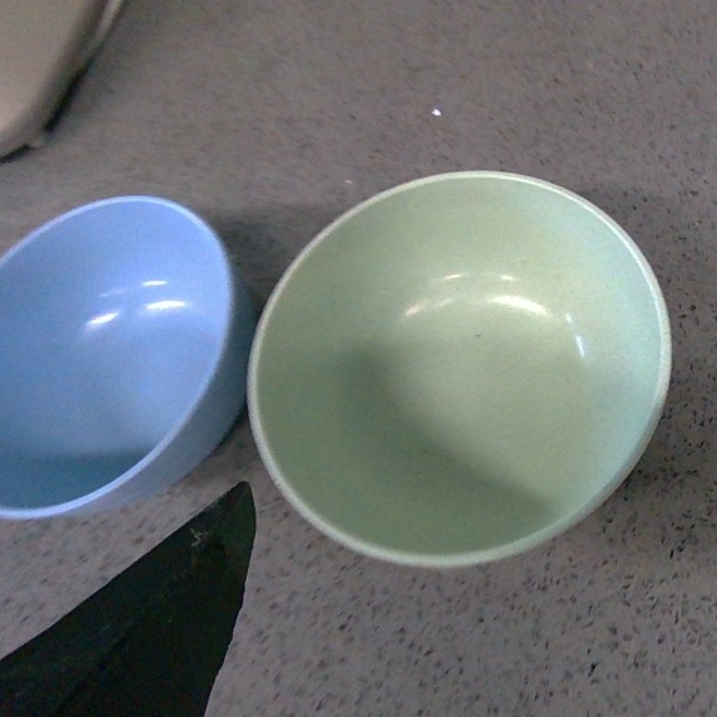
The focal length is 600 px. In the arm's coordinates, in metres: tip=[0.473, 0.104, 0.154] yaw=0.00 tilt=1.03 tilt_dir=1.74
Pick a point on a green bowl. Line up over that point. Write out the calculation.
Green bowl: pixel (460, 357)
Going straight down, the gripper lands at: (549, 588)
Gap right in the picture ≈ -0.028 m
Gap up in the picture ≈ 0.086 m
Picture right, in the arm's axes = (cos(yaw), sin(yaw)) = (cos(0.00), sin(0.00)) = (1.000, 0.000)
Picture up, in the arm's axes = (-sin(yaw), cos(yaw)) = (0.000, 1.000)
Move = gap right * picture right + gap up * picture up = -0.028 * (1.000, 0.000) + 0.086 * (0.000, 1.000) = (-0.028, 0.086) m
New position = tip + move = (0.473, 0.104) + (-0.028, 0.086) = (0.445, 0.190) m
Length of the move = sqrt((-0.028)^2 + 0.086^2) = 0.090 m
Already lined up (within 0.02 m)? 0.090 >= 0.02, so no
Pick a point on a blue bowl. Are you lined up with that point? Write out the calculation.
Blue bowl: pixel (105, 335)
Going straight down, the gripper lands at: (549, 588)
Gap right in the picture ≈ -0.196 m
Gap up in the picture ≈ 0.113 m
Picture right, in the arm's axes = (cos(yaw), sin(yaw)) = (cos(0.00), sin(0.00)) = (1.000, 0.000)
Picture up, in the arm's axes = (-sin(yaw), cos(yaw)) = (0.000, 1.000)
Move = gap right * picture right + gap up * picture up = -0.196 * (1.000, 0.000) + 0.113 * (0.000, 1.000) = (-0.196, 0.113) m
New position = tip + move = (0.473, 0.104) + (-0.196, 0.113) = (0.277, 0.217) m
Length of the move = sqrt((-0.196)^2 + 0.113^2) = 0.226 m
Lined up (within 0.02 m)? 0.226 >= 0.02, so no
